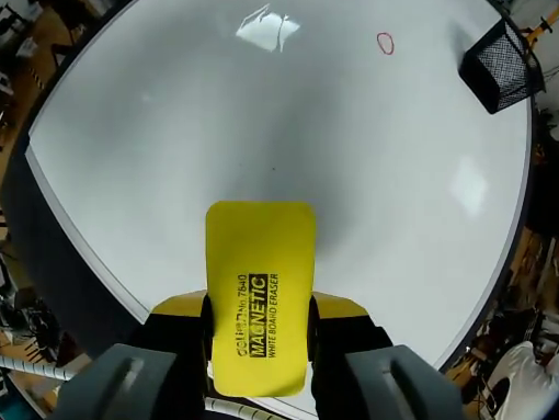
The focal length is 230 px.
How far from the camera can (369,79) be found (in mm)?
172

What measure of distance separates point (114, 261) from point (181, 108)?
0.148m

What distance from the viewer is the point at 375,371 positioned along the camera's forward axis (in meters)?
0.049

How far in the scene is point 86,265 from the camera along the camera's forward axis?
16.2cm

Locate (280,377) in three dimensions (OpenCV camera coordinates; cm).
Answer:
(0.2, 8.0, 8.9)

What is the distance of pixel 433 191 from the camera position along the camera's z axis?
0.172 m

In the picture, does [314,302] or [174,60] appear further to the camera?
[174,60]

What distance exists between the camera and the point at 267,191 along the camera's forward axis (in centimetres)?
16.9

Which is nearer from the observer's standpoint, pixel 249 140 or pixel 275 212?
pixel 275 212

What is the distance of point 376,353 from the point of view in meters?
0.057

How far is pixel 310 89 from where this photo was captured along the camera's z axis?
17.1 cm

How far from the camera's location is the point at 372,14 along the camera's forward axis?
0.174m

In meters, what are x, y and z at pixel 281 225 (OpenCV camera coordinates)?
(0.001, 0.006, 0.095)

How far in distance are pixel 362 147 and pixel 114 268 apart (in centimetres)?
23.6

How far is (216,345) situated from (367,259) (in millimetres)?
129

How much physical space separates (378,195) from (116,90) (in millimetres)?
263

